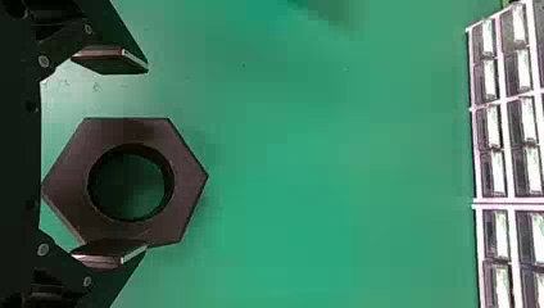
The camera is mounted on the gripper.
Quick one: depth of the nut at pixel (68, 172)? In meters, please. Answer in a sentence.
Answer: The nut at pixel (68, 172) is at a depth of 0.159 meters.
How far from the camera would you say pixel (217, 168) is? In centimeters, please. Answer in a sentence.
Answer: From where the picture was taken, pixel (217, 168) is about 25.6 centimeters away.
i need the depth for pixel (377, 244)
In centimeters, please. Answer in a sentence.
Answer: The camera sees pixel (377, 244) at a depth of 33.8 centimeters.
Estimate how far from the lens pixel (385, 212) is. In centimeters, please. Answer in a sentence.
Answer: Relative to the camera, pixel (385, 212) sits at a depth of 35.2 centimeters.
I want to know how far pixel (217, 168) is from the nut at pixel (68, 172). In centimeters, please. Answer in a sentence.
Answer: The straight-line distance between pixel (217, 168) and the nut at pixel (68, 172) is 11.8 centimeters.
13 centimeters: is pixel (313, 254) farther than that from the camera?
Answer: yes
